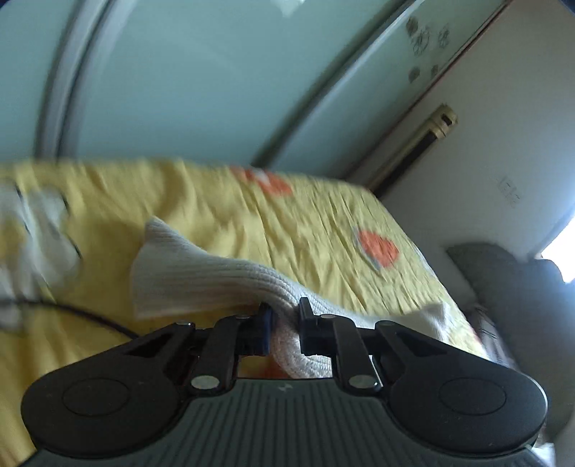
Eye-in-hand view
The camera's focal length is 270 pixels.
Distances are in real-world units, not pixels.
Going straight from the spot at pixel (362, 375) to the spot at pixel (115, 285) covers 14.0 cm.
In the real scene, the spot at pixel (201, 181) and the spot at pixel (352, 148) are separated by 126.7 cm, point to point.
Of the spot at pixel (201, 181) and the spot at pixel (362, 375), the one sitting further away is the spot at pixel (201, 181).
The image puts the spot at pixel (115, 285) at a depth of 13.4 cm.
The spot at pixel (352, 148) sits 135.1 cm from the camera.
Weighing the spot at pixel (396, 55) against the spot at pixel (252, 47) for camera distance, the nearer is the spot at pixel (252, 47).
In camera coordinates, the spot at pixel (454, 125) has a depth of 107.7 cm.
